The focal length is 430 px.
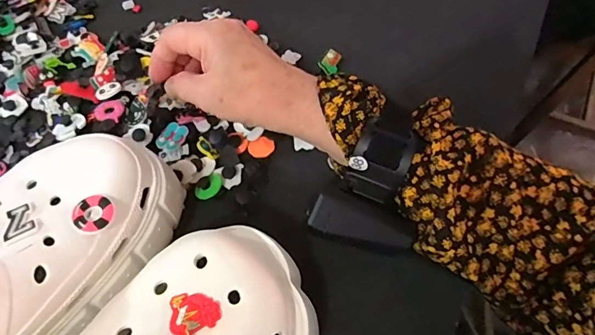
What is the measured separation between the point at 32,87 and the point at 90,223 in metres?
0.243

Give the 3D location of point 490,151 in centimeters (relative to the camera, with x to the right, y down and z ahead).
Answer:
(11.8, -1.0, 27.5)

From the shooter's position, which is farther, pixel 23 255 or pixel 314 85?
pixel 314 85

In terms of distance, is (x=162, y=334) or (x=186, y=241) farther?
(x=186, y=241)

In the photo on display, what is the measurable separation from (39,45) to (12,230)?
0.914 ft

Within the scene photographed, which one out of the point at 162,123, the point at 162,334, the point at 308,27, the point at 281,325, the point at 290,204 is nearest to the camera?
the point at 162,334

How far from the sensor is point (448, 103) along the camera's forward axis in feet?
0.980

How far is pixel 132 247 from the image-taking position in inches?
10.47

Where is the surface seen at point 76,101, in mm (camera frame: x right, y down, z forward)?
(-202, -60, 371)

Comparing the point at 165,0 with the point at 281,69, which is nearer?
the point at 281,69

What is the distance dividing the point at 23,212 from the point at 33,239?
2.4 cm

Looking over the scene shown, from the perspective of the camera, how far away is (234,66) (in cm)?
27.3

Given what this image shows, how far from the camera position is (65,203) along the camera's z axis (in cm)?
24.8

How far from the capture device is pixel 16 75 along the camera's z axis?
40.3 centimetres

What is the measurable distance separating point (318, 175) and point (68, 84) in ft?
0.796

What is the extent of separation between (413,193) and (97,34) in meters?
0.369

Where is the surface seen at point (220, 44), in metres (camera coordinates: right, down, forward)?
(-0.051, -0.081, 0.274)

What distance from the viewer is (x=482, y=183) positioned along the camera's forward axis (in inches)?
10.62

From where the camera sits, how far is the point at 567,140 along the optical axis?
1275 mm

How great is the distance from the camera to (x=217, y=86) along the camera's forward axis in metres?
0.280

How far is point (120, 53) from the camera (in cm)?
38.6

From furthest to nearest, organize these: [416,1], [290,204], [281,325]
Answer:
[416,1], [290,204], [281,325]

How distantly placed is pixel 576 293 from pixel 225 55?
0.253 meters
